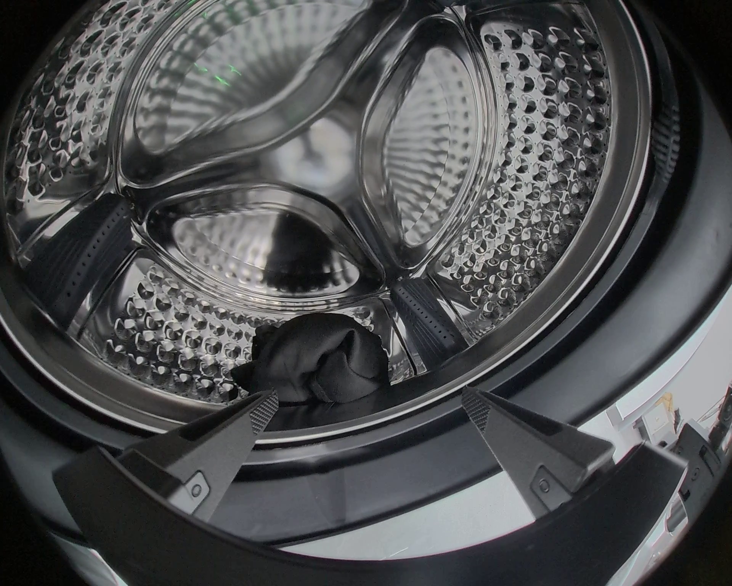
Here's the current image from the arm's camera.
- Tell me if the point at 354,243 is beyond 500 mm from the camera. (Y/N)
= N
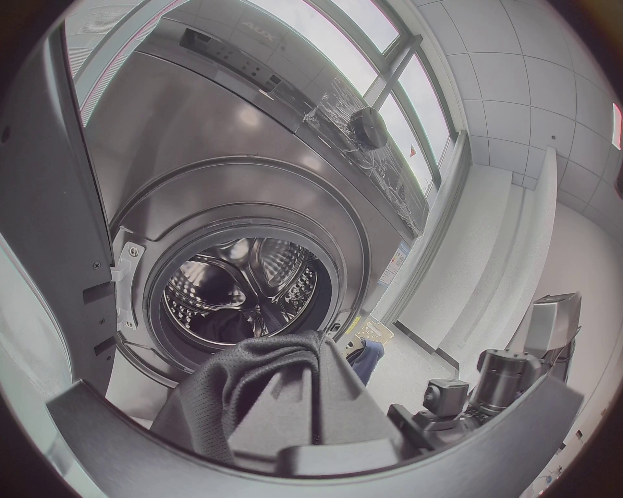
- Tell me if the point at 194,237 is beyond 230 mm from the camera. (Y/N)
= N
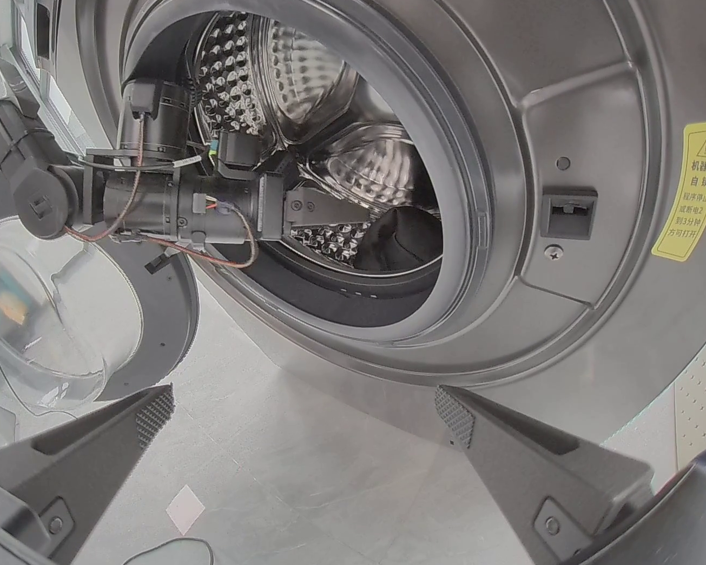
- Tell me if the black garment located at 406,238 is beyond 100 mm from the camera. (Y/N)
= Y
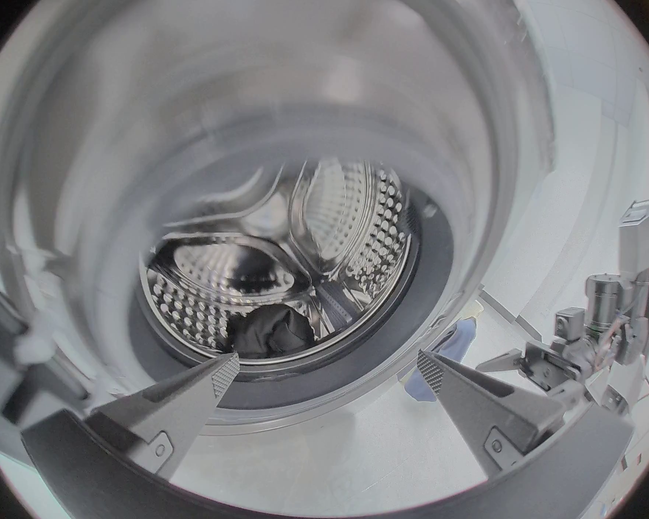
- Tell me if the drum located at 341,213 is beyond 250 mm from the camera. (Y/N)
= Y
